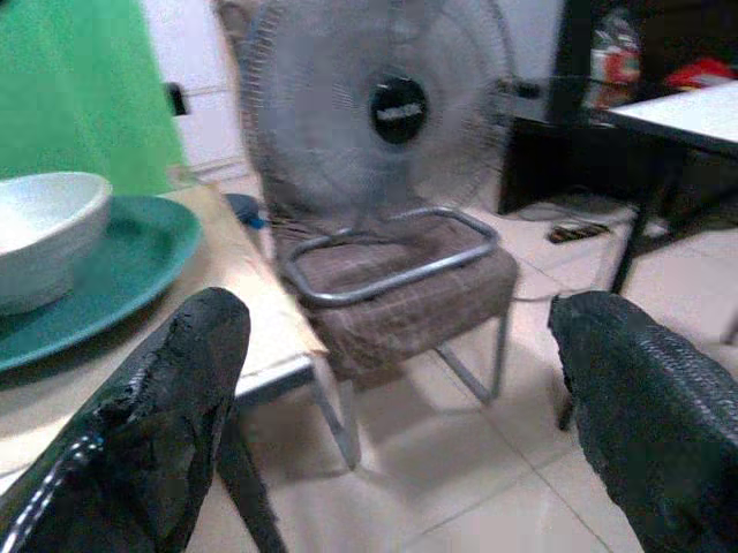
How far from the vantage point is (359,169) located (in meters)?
0.730

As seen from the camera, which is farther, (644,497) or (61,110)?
(61,110)

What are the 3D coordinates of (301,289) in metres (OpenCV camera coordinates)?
(-0.116, 0.031, 0.831)

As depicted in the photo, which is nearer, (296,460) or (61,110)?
(61,110)

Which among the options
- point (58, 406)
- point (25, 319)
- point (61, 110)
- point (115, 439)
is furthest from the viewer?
point (61, 110)

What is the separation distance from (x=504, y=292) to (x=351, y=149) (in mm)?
383

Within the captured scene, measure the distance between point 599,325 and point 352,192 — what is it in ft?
2.288

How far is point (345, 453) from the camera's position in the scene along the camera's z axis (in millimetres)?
963

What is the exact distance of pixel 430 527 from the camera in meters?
0.845

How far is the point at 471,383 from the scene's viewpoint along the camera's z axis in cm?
107.8

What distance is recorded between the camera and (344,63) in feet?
2.158

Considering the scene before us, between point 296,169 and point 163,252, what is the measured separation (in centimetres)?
37.5

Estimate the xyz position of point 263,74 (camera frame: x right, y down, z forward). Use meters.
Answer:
(-0.144, -0.276, 0.653)

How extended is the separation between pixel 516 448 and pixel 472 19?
78.6 cm

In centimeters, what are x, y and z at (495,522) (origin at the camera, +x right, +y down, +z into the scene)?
(23.0, 44.9, 84.0)

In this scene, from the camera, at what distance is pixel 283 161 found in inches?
28.07

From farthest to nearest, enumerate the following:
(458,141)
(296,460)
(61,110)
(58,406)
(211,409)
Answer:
1. (296,460)
2. (458,141)
3. (61,110)
4. (58,406)
5. (211,409)

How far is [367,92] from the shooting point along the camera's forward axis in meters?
0.675

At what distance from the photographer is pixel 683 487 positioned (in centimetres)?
6.3

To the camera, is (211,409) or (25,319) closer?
(211,409)

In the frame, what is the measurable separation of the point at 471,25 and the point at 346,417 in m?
0.697

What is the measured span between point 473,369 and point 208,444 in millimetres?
1102

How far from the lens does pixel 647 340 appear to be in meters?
0.073
